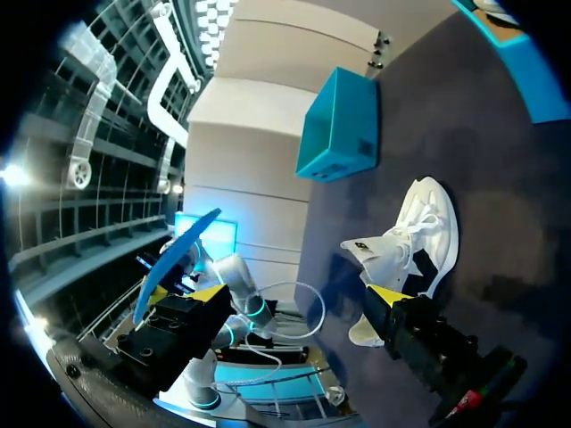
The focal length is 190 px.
Operator: Compare the depth of the shoe near [415, 234] and the surface at [302, 265]; which is closer to the camera?
[A] the shoe near [415, 234]
[B] the surface at [302, 265]
Robot: A
Operator: Distance of the shoe near [415, 234] relative to the surface at [208, 190]?
[A] 79.1 inches
[B] 135.1 inches
Robot: A
Operator: Estimate the distance that separates the surface at [376, 358] and the surface at [263, 366].
[A] 256.9 inches
[B] 159.5 inches
[C] 61.5 inches
[D] 99.0 inches
Robot: D
Operator: Give the 3D distance separating the surface at [302, 265] and the surface at [297, 61].
[A] 113.8 inches
[B] 160.6 inches
[C] 80.6 inches
Robot: C
